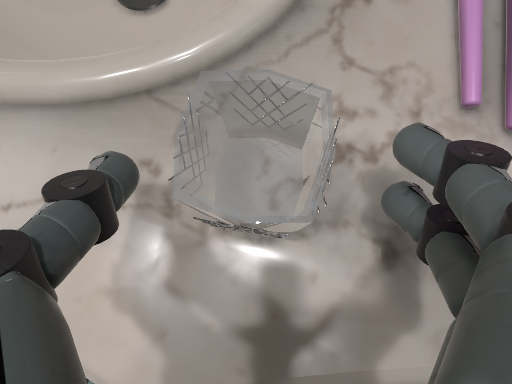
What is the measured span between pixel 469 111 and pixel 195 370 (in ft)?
0.607

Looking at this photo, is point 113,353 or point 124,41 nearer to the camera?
point 113,353

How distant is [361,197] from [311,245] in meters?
0.034

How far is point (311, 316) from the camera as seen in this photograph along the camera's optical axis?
0.160 m

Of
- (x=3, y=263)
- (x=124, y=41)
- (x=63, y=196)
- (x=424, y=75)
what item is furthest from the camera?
(x=124, y=41)

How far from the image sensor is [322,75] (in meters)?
0.181

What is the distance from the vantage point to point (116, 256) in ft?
0.552

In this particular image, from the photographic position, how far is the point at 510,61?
17.2 cm

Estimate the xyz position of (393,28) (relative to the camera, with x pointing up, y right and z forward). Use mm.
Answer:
(88, 74, 185)

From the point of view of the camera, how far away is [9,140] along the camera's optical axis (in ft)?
0.595

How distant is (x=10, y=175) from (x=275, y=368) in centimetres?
16.5

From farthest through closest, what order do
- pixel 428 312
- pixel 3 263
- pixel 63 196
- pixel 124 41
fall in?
pixel 124 41
pixel 428 312
pixel 63 196
pixel 3 263

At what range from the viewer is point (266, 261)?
0.165 meters

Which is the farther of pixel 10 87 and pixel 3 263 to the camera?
pixel 10 87

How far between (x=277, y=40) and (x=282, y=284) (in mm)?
129

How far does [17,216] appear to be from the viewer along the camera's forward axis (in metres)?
0.174

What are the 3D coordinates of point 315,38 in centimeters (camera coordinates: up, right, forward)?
(8.3, 3.2, 18.5)

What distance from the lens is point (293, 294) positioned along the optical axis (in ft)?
0.531

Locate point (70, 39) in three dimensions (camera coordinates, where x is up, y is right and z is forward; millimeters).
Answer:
(140, -171, 315)

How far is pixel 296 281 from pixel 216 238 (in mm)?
44

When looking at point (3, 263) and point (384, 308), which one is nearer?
point (3, 263)

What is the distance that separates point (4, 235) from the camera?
3.24 inches
